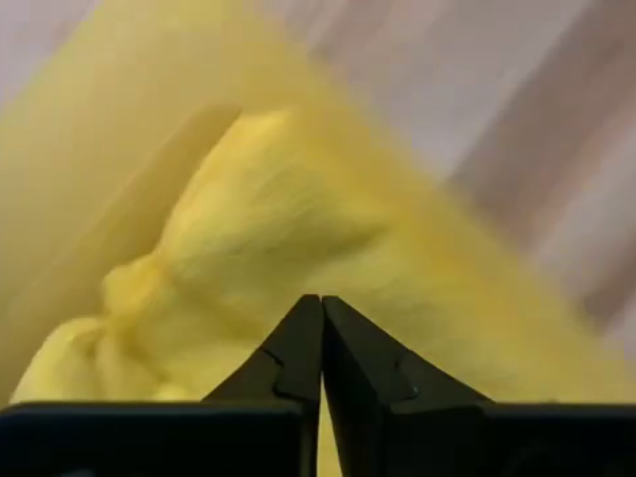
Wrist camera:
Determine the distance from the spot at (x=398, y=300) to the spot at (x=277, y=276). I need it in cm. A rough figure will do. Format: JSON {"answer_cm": 4}
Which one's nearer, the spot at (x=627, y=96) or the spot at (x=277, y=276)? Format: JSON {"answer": "spot at (x=277, y=276)"}
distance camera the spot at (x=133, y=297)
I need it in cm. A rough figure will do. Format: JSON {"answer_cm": 14}
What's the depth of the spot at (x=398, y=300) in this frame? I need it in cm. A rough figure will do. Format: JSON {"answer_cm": 14}
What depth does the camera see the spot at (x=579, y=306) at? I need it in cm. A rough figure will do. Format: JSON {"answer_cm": 17}
